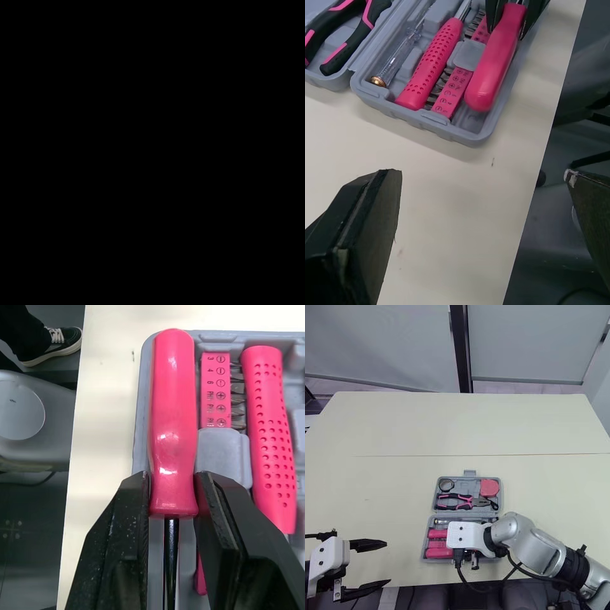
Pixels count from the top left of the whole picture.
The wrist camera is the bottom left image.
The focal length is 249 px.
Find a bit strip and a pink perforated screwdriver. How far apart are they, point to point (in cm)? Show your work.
Bit strip: pixel (222, 394), depth ≈ 13.1 cm
Pink perforated screwdriver: pixel (269, 425), depth ≈ 12.2 cm
Offset in the image plane ≈ 2.8 cm
Depth offset = 13.1 - 12.2 = 0.9 cm
Straight-line distance = √(offset in the image plane² + depth offset²) = √(2.8² + 0.9²) = 2.9 cm
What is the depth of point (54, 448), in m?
0.244
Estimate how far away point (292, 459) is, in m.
0.120
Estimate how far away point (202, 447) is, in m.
0.121
